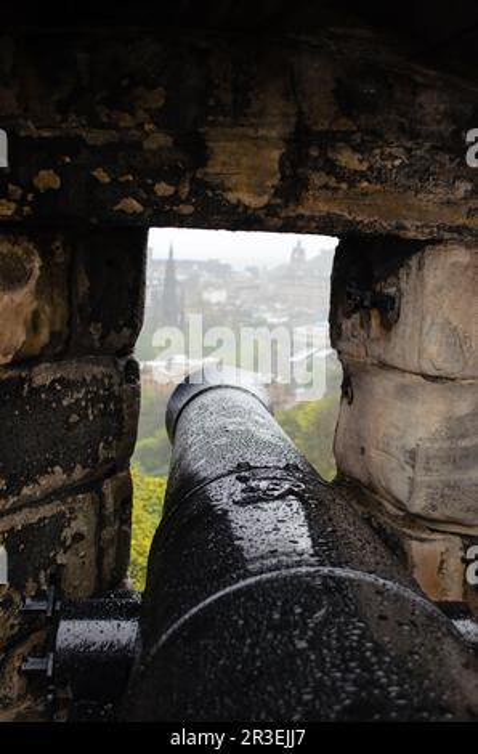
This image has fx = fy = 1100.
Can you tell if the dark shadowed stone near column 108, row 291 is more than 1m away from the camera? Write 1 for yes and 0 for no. 1
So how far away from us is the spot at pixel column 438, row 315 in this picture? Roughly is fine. 2.4m
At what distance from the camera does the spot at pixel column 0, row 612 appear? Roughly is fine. 2.4m
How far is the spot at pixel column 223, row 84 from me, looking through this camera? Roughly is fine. 2.3m
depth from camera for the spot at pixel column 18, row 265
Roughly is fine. 2.4m
